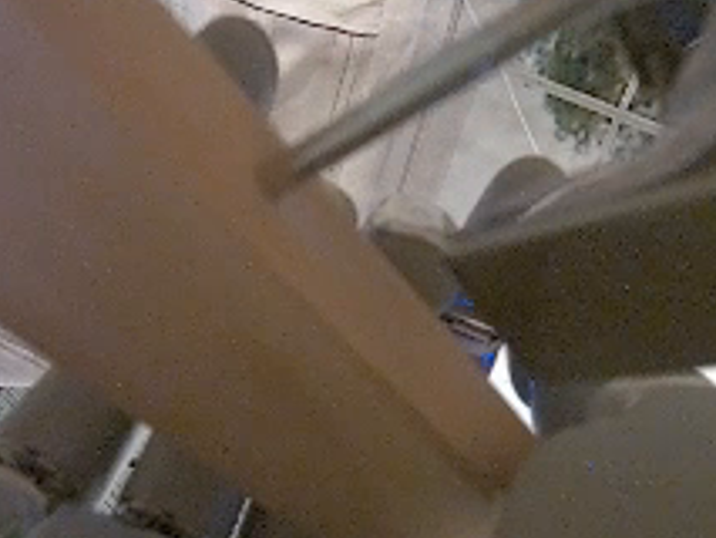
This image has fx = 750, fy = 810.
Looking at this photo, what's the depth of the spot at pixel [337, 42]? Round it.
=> 45 centimetres.
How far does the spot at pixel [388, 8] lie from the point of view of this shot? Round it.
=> 44 centimetres.
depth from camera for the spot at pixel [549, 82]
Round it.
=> 42 centimetres.
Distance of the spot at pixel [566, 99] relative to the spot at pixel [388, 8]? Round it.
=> 11 centimetres.
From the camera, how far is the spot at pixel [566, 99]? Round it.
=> 42 centimetres.
